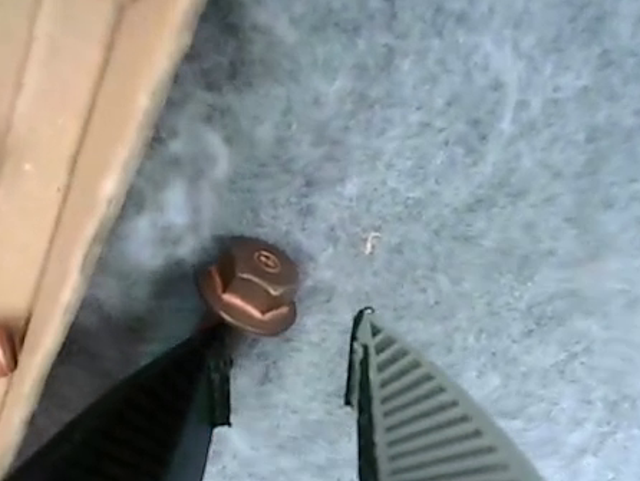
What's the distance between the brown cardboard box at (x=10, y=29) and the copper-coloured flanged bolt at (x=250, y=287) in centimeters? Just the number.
5.4
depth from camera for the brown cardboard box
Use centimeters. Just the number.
8.8
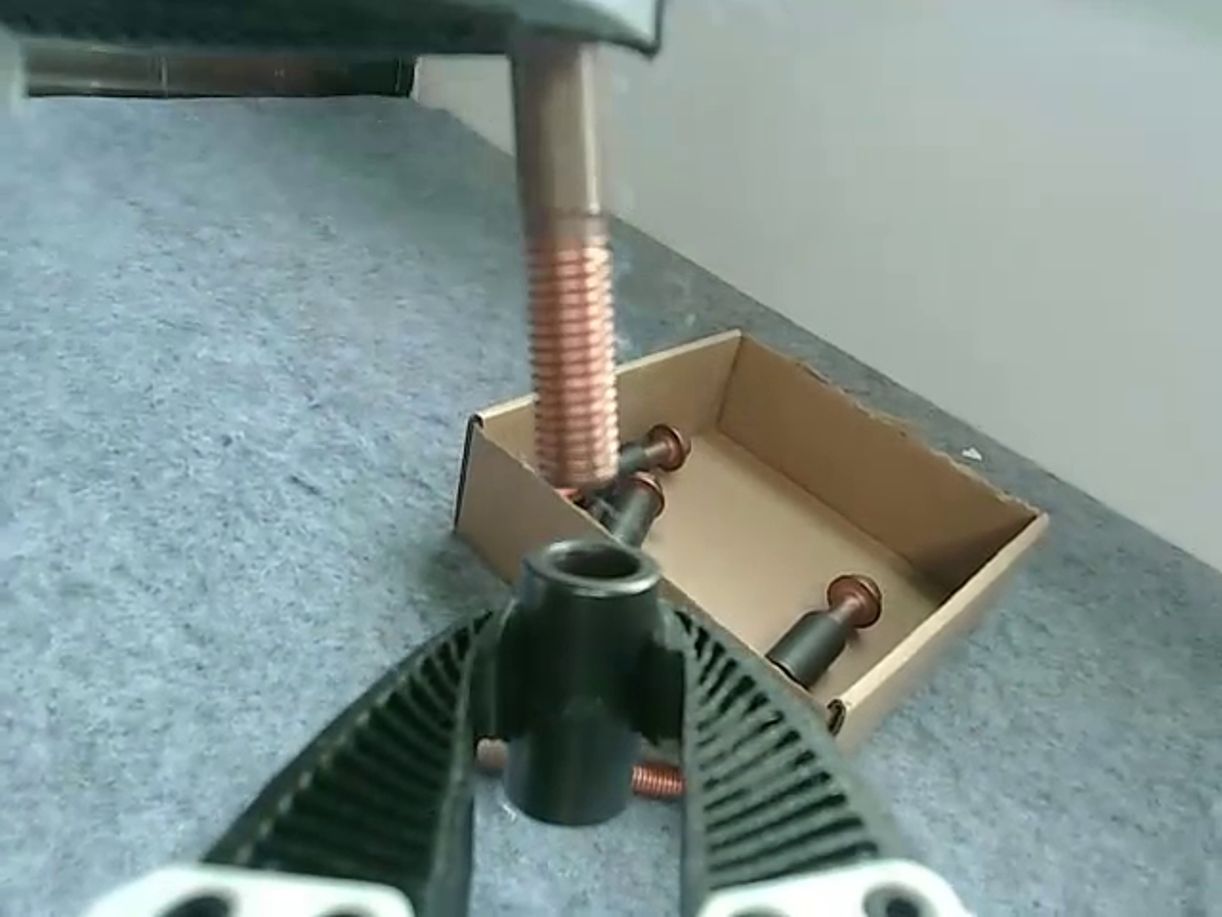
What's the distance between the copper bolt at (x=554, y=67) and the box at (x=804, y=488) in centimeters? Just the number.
31.2
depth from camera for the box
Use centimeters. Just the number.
38.3
